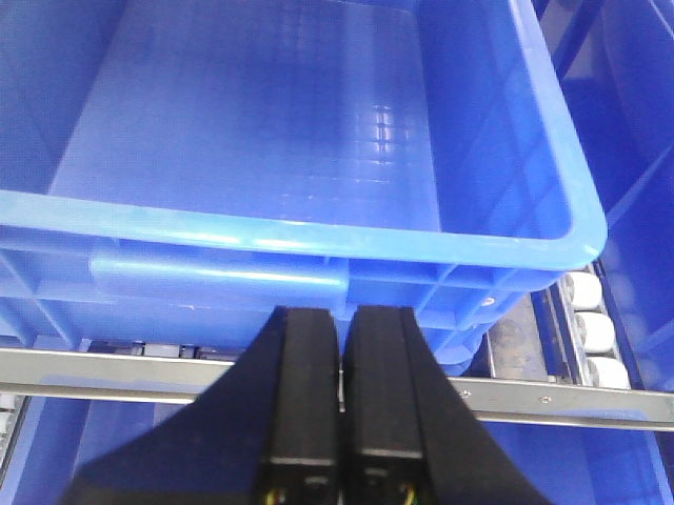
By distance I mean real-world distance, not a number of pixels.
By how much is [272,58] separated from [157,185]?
0.187 metres

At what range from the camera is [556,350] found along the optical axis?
0.374 m

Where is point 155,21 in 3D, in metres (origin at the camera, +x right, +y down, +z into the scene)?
(-0.166, -0.203, 0.514)

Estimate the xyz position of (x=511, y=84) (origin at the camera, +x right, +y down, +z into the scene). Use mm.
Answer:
(110, -85, 310)

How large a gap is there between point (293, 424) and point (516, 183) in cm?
24.3

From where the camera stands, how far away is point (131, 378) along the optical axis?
1.072 ft

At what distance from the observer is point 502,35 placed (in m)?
0.330

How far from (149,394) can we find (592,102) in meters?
0.417

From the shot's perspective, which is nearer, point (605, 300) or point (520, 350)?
point (520, 350)

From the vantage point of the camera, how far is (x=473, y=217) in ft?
1.130

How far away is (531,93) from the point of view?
284mm

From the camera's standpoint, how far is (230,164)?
0.420m

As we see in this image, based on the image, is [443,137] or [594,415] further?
[443,137]

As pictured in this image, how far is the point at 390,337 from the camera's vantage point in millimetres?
104

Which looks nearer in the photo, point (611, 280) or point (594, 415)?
point (594, 415)

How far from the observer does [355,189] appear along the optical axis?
42.1cm

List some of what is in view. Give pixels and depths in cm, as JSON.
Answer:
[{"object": "rail", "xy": [590, 398], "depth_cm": 34.2}]

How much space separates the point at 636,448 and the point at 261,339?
2.717ft
